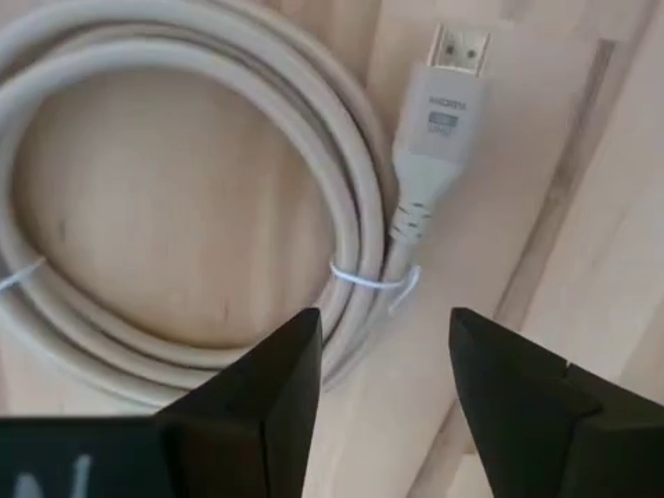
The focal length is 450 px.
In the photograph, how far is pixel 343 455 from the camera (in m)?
0.180

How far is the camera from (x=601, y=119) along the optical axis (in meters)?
0.124

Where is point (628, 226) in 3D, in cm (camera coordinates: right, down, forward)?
(9.3, -0.7, 13.7)

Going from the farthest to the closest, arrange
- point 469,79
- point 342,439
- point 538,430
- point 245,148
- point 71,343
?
point 342,439
point 71,343
point 245,148
point 469,79
point 538,430

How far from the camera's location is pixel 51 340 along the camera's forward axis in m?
0.152

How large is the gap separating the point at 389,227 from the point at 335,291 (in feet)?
0.088

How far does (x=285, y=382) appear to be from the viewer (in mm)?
69

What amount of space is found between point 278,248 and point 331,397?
63 mm

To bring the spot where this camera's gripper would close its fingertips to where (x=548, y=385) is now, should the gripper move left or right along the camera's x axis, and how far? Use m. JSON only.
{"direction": "right", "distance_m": 0.019}

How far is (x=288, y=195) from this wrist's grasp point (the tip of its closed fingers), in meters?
0.053

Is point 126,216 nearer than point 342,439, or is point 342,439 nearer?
point 126,216

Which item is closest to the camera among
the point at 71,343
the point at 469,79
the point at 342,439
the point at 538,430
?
the point at 538,430

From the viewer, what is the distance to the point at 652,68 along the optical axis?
0.388ft

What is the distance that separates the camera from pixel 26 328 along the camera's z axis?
0.487ft

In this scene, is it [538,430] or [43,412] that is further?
[43,412]

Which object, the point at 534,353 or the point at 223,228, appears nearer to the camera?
the point at 534,353

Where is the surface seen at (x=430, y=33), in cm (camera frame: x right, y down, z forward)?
(2.6, -5.7, 11.7)

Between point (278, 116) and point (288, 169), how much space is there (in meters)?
0.018

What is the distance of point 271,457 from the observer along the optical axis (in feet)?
0.207

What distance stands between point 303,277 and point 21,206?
0.089 m

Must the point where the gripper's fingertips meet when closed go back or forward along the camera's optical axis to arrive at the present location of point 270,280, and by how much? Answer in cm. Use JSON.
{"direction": "forward", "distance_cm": 3.9}

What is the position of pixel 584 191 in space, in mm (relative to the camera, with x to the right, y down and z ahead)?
(77, -17, 133)

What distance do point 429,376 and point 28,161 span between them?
14.8 cm

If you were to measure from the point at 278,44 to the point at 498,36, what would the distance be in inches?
2.27

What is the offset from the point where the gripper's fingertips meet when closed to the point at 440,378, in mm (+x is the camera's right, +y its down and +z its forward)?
(26, 27, 54)

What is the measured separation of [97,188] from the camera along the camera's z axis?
0.137m

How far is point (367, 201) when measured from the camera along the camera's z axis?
5.06 inches
